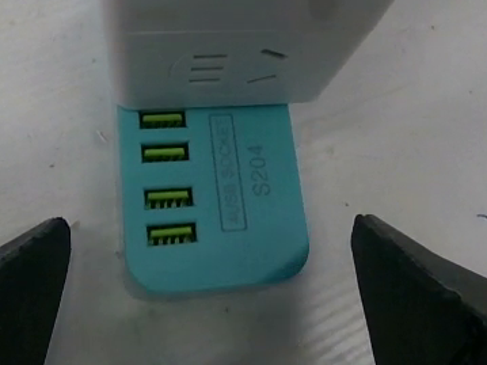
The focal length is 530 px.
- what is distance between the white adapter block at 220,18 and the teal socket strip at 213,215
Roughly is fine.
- 6 cm
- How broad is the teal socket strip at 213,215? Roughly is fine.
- 5 cm
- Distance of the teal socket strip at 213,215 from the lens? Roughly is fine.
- 14 cm
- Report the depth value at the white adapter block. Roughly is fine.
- 10 cm
